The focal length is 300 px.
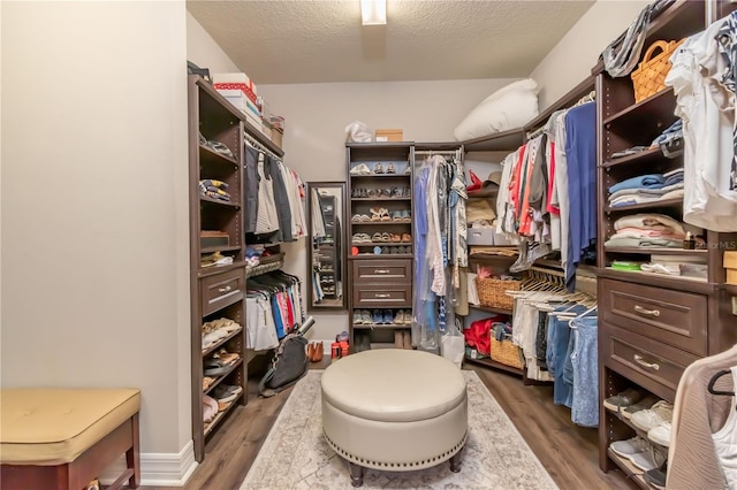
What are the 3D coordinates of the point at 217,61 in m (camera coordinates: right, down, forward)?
(-1.22, -1.48, 2.45)

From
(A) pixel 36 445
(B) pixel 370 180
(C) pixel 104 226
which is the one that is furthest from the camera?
(B) pixel 370 180

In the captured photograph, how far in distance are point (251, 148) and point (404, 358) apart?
5.74 ft

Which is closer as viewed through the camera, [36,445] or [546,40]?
[36,445]

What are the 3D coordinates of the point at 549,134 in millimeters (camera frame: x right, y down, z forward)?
(1147, -703, 1923)

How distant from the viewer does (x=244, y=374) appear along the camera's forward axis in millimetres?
2146

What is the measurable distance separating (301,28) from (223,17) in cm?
53

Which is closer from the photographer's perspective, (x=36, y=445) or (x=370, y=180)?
(x=36, y=445)

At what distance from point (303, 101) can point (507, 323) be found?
9.43 ft

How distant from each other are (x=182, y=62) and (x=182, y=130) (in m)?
0.34

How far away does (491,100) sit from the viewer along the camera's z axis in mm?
2578

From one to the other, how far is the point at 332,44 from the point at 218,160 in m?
1.35

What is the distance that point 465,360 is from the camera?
111 inches

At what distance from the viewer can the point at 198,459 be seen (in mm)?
1566

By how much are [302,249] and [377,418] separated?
2.11 m

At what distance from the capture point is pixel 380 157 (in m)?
3.05

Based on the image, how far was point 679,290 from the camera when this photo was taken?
111 centimetres

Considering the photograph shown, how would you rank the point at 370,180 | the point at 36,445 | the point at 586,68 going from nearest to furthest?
1. the point at 36,445
2. the point at 586,68
3. the point at 370,180

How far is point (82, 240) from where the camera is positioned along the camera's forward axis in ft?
4.74

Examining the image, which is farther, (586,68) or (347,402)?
(586,68)

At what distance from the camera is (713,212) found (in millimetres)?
936

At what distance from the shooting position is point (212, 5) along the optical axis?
2.03 meters

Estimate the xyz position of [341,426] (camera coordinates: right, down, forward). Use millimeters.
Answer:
(-124, 831, 1393)
